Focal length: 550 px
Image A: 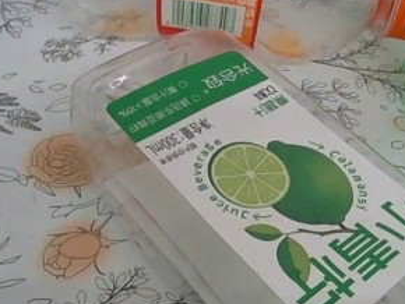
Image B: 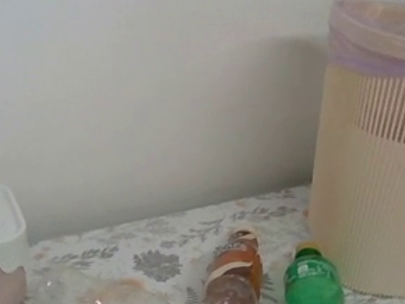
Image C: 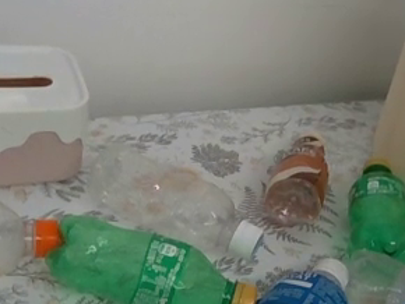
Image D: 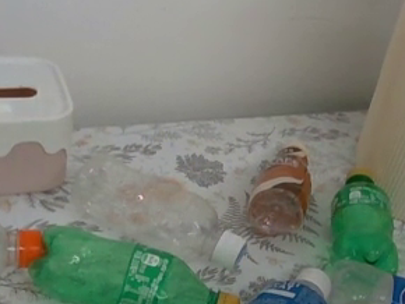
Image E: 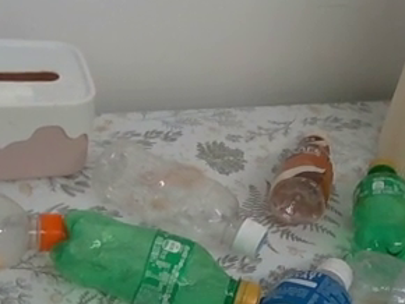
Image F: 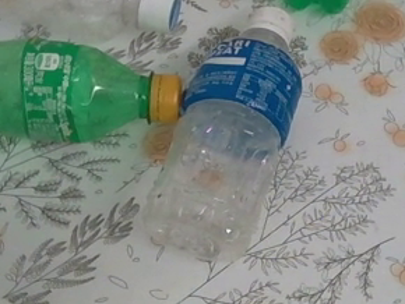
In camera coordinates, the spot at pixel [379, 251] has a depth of 32.8cm.
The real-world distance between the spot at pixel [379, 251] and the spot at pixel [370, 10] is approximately 19.0cm.
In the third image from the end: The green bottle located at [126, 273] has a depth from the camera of 40.6cm.
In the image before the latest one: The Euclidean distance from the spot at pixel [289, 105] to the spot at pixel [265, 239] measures 38.3cm.
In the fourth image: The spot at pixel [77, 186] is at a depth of 55.7cm.
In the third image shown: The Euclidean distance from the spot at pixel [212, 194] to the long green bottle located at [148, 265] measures 14.5cm.
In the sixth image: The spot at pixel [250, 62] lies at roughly 31.2cm from the camera.
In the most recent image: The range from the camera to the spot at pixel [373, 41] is 40.2cm.
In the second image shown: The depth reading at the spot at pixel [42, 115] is 67.2cm.
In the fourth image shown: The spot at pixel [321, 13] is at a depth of 77.2cm.
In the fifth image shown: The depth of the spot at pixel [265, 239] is 48.3cm.
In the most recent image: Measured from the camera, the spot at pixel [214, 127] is 29.8cm away.
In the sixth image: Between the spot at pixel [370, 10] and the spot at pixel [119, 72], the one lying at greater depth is the spot at pixel [370, 10].
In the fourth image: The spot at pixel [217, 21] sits 71.0cm from the camera.
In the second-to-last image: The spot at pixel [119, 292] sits 41.5cm from the camera.
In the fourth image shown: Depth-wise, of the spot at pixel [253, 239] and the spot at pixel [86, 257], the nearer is the spot at pixel [86, 257].
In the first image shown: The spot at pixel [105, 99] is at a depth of 17.1cm.
